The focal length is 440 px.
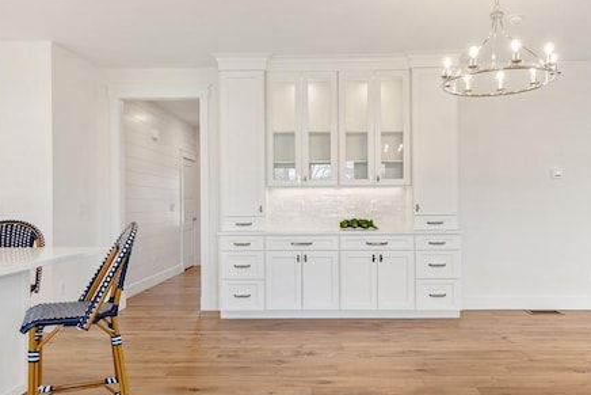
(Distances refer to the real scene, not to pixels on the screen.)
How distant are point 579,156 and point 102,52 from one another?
515 cm

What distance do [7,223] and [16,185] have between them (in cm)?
130

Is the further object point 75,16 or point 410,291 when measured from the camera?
point 410,291

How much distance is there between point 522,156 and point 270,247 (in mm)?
2927

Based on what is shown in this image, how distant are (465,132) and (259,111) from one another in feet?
7.42

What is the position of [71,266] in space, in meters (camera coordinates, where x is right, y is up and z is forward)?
(-2.19, -0.68, 4.45)

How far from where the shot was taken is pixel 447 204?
4.46m

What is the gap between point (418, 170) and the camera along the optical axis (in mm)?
4499

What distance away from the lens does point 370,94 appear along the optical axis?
15.2 feet

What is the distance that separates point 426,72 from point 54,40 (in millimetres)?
3582

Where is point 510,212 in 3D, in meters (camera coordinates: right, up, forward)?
(2.37, -0.16, 4.77)

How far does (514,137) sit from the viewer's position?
4.78 m

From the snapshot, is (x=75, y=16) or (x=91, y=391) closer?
(x=91, y=391)

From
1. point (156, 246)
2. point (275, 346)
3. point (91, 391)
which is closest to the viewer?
point (91, 391)

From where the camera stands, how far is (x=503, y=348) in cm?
347

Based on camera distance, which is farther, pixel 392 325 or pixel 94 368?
pixel 392 325

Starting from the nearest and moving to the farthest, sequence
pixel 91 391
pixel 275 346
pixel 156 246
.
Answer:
pixel 91 391 < pixel 275 346 < pixel 156 246

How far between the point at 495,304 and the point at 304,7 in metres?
3.63

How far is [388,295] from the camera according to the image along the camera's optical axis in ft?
14.3

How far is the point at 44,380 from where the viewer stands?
9.85 feet

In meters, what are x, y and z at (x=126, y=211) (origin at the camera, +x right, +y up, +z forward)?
(-2.09, -0.17, 5.62)

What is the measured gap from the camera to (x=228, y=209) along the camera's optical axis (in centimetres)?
460

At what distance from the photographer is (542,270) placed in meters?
4.73
